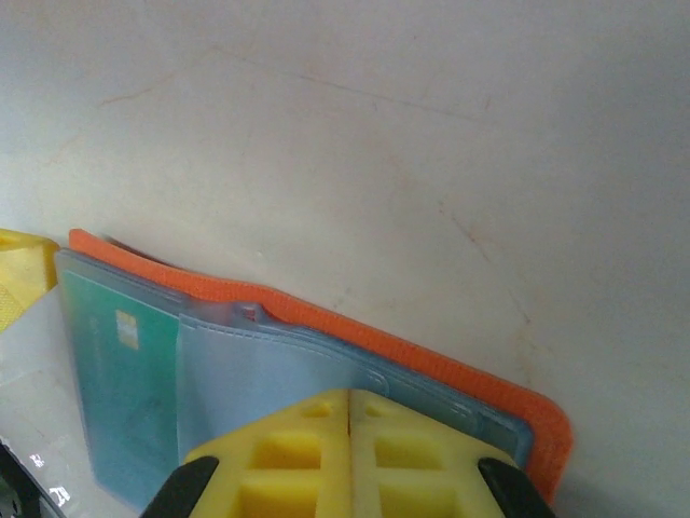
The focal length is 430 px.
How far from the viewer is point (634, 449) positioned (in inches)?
2.71

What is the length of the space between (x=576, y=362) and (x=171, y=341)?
9.7 cm

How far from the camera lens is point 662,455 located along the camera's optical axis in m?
0.07

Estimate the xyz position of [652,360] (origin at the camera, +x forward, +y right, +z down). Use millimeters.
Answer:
(64, 47, 16)

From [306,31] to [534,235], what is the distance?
57 millimetres

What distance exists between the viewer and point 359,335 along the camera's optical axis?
9.2cm

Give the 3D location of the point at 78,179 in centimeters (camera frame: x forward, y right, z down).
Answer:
(14.2, -8.9, -2.7)

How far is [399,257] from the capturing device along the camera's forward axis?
8.3 cm

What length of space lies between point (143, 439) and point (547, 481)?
0.12 metres

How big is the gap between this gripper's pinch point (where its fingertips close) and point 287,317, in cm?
2.6

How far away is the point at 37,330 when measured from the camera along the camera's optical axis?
0.20 meters

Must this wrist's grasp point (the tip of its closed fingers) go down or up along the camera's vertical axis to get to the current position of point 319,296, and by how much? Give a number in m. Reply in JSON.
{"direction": "up", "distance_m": 0.025}

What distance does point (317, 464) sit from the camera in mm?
73

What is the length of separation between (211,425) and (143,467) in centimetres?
5.0

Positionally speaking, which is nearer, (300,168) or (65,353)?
(300,168)

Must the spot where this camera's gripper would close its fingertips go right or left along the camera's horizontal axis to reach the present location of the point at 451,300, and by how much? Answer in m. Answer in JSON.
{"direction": "right", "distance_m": 0.019}

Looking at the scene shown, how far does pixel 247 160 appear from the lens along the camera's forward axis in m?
0.10

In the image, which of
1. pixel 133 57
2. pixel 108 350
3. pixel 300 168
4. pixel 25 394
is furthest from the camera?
pixel 25 394

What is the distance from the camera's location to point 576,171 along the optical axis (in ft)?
0.21

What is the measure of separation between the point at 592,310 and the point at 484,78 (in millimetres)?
41

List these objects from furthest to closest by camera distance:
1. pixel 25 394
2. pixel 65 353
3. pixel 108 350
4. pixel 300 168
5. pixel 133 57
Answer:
1. pixel 25 394
2. pixel 65 353
3. pixel 108 350
4. pixel 133 57
5. pixel 300 168

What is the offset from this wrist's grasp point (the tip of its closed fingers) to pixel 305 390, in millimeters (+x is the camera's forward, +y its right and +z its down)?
(5, -10, -3)

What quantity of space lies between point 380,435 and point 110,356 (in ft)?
0.34

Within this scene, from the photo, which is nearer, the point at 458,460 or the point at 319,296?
the point at 458,460

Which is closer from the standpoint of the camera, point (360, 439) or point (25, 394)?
point (360, 439)

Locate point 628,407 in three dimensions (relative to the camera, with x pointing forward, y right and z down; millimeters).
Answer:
(68, 46, 24)

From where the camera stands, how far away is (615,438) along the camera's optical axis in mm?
70
